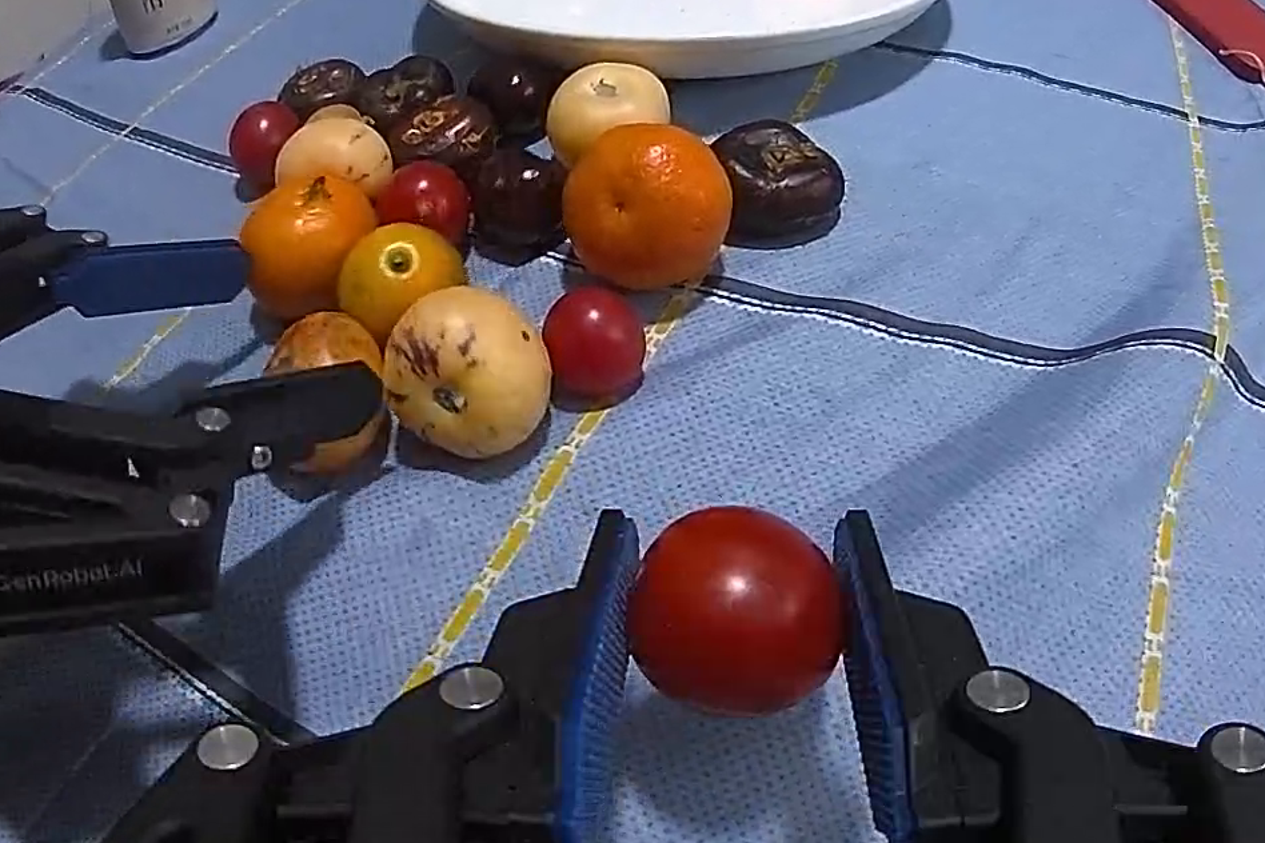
Query: Given the red tomato at (735, 607), is the pale yellow fruit at (469, 378) down or up from it in the picture?
Result: up
Query: Tell me whether the red tomato at (735, 607) has to head closer to the camera or farther from the camera to reach the pale yellow fruit at (469, 378).
Result: farther
Query: Is the pale yellow fruit at (469, 378) skinnier than 0.026m? Return a boolean.
Result: false
Query: In comparison with the red tomato at (735, 607), is the pale yellow fruit at (469, 378) positioned left or right in the photo?
Result: left
